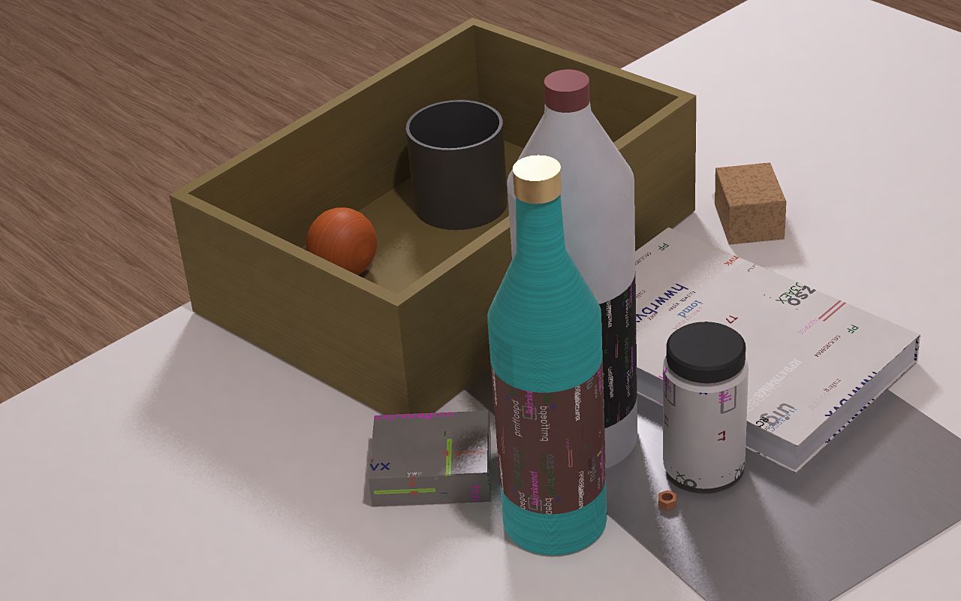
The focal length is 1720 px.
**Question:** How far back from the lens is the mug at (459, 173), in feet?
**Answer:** 5 feet

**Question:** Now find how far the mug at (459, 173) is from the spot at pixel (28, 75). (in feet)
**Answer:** 6 feet

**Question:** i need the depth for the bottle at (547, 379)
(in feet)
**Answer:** 4 feet

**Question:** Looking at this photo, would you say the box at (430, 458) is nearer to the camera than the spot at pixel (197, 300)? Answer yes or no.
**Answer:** yes

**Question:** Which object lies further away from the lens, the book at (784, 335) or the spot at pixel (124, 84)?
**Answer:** the spot at pixel (124, 84)

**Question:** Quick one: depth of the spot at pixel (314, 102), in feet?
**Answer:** 10 feet

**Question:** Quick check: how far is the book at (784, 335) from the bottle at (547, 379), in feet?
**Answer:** 1 foot

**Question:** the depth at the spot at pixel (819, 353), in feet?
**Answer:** 4 feet

